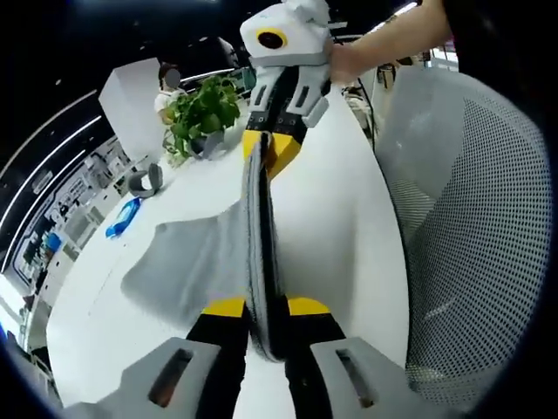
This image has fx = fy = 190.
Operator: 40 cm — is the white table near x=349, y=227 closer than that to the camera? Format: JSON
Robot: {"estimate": true}
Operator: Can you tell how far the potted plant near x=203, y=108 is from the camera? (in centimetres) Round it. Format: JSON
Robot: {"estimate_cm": 57}
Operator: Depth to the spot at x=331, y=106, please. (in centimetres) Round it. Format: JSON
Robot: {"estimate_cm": 69}
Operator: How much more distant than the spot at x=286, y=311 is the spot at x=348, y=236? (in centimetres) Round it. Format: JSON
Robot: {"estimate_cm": 12}
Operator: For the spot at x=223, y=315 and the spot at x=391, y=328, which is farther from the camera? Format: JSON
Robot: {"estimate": "spot at x=391, y=328"}
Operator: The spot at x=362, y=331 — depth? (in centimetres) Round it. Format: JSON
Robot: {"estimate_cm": 12}
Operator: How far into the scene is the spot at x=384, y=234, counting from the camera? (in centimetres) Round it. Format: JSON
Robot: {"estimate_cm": 19}
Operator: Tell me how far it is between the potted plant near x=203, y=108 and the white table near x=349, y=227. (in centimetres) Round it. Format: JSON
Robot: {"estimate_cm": 63}
